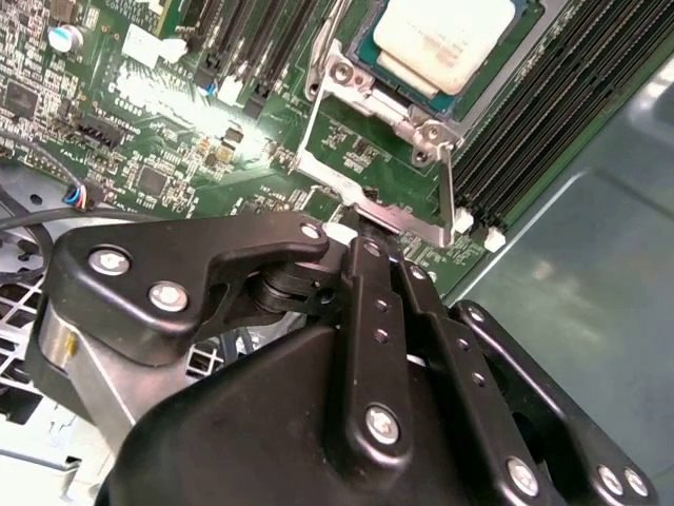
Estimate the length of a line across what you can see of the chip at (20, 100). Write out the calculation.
Physical size: about 1.3 cm
Opposite edges: (17, 116), (24, 86)
Size in pixels = sqrt((24 - 17)^2 + (116 - 86)^2) = 31 px
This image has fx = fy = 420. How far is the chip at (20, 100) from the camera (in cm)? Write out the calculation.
Distance from the camera = focal length * physical size / size in pixels = 420 * 1.3 / 31 = 17.6 cm
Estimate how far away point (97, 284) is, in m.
0.07
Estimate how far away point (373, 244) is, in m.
0.13
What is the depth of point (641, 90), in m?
0.18
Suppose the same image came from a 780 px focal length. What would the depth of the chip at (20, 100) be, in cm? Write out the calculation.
Distance from the camera = focal length * physical size / size in pixels = 780 * 1.3 / 31 = 32.7 cm
